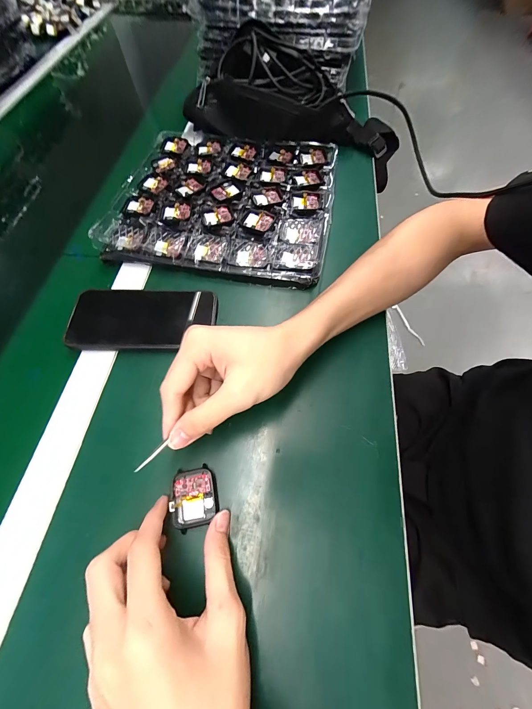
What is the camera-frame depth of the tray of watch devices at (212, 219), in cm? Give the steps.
Edge pixels: (90, 228), (324, 260)
Actual size across the view ≈ 33.7 cm
Apparent size = √((324 − 90)² + (260 − 228)²) = 236 px
Focal length ≈ 280 px
Depth = focal length × actual size ÷ apparent size = 280 × 33.7 ÷ 236 = 40.0 cm
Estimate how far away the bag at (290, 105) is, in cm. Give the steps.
Edge pixels: (216, 67), (387, 184)
Actual size across the view ≈ 34.2 cm
Apparent size = √((387 − 216)² + (184 − 67)²) = 207 px
Depth = focal length × actual size ÷ apparent size = 280 × 34.2 ÷ 207 = 46.3 cm
